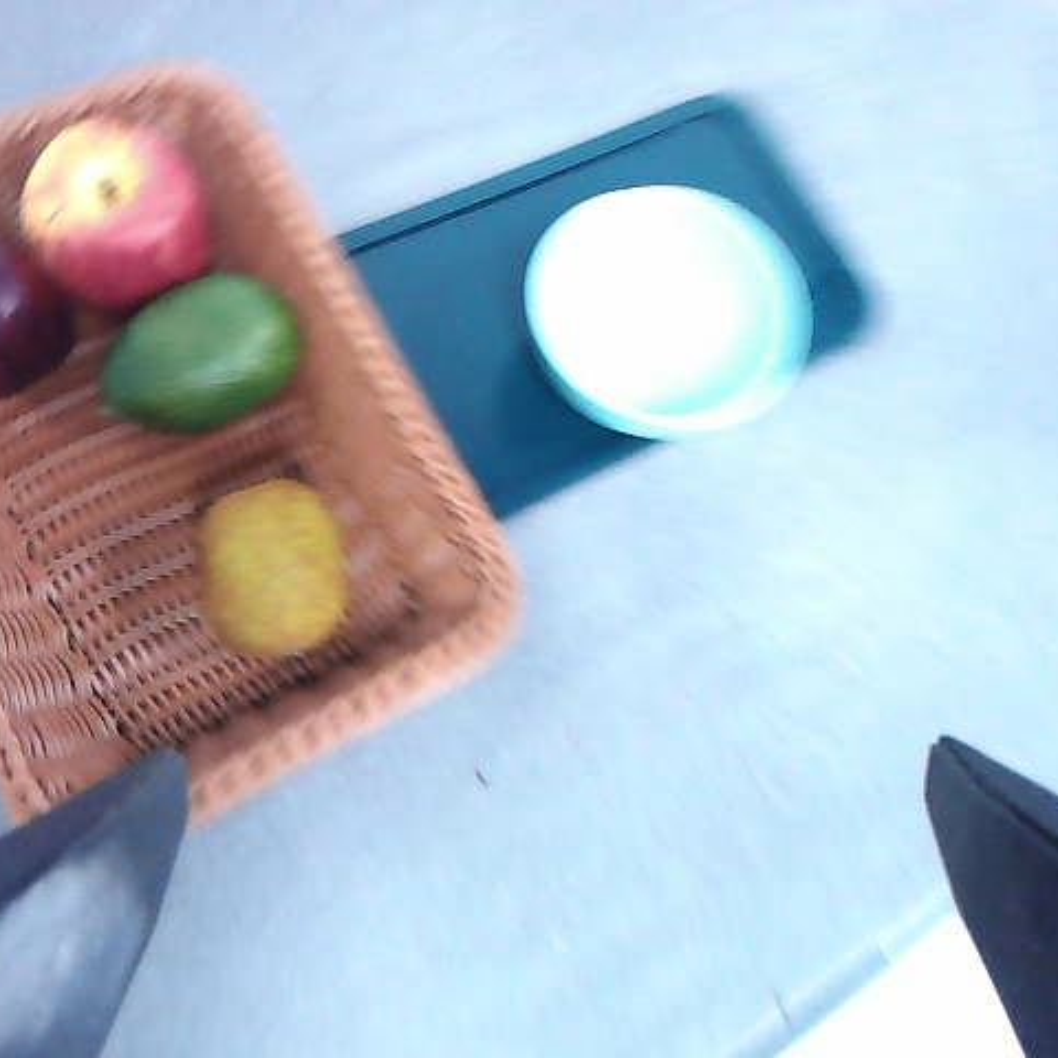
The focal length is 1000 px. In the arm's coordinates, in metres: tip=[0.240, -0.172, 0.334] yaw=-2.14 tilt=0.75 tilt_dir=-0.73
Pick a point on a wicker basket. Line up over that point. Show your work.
Wicker basket: pixel (38, 642)
Where the gripper would land: (447, 886)
Error right in the picture: about -0.164 m
Error up in the picture: about 0.087 m
Picture right, in the arm's axes = (cos(yaw), sin(yaw)) = (cos(-2.14), sin(-2.14)) = (-0.539, -0.842)
Picture up, in the arm's axes = (-sin(yaw), cos(yaw)) = (0.842, -0.539)
Move = error right * picture right + error up * picture up = -0.164 * (-0.539, -0.842) + 0.087 * (0.842, -0.539) = (0.162, 0.091) m
Goal = tip + move = (0.240, -0.172) + (0.162, 0.091) = (0.402, -0.081) m
Length of the move = sqrt(0.162^2 + 0.091^2) = 0.186 m
Lined up already (within 0.02 m)? 0.186 >= 0.02, so no
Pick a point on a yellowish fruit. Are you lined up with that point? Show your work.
Yellowish fruit: pixel (274, 569)
Where the gripper would land: (447, 886)
Error right in the picture: about -0.075 m
Error up in the picture: about 0.111 m
Picture right, in the arm's axes = (cos(yaw), sin(yaw)) = (cos(-2.14), sin(-2.14)) = (-0.539, -0.842)
Picture up, in the arm's axes = (-sin(yaw), cos(yaw)) = (0.842, -0.539)
Move = error right * picture right + error up * picture up = -0.075 * (-0.539, -0.842) + 0.111 * (0.842, -0.539) = (0.134, 0.003) m
Goal = tip + move = (0.240, -0.172) + (0.134, 0.003) = (0.374, -0.169) m
Length of the move = sqrt(0.134^2 + 0.003^2) = 0.134 m
Lined up (within 0.02 m)? 0.134 >= 0.02, so no
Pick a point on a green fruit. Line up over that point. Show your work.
Green fruit: pixel (201, 349)
Where the gripper would land: (447, 886)
Error right in the picture: about -0.110 m
Error up in the picture: about 0.199 m
Picture right, in the arm's axes = (cos(yaw), sin(yaw)) = (cos(-2.14), sin(-2.14)) = (-0.539, -0.842)
Picture up, in the arm's axes = (-sin(yaw), cos(yaw)) = (0.842, -0.539)
Move = error right * picture right + error up * picture up = -0.110 * (-0.539, -0.842) + 0.199 * (0.842, -0.539) = (0.227, -0.015) m
Goal = tip + move = (0.240, -0.172) + (0.227, -0.015) = (0.467, -0.187) m
Length of the move = sqrt(0.227^2 + (-0.015)^2) = 0.227 m
Lined up already (within 0.02 m)? 0.227 >= 0.02, so no
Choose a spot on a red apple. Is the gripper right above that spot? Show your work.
Red apple: pixel (115, 208)
Where the gripper would land: (447, 886)
Error right in the picture: about -0.144 m
Error up in the picture: about 0.246 m
Picture right, in the arm's axes = (cos(yaw), sin(yaw)) = (cos(-2.14), sin(-2.14)) = (-0.539, -0.842)
Picture up, in the arm's axes = (-sin(yaw), cos(yaw)) = (0.842, -0.539)
Move = error right * picture right + error up * picture up = -0.144 * (-0.539, -0.842) + 0.246 * (0.842, -0.539) = (0.285, -0.011) m
Goal = tip + move = (0.240, -0.172) + (0.285, -0.011) = (0.525, -0.183) m
Length of the move = sqrt(0.285^2 + (-0.011)^2) = 0.285 m
Lined up (within 0.02 m)? 0.285 >= 0.02, so no
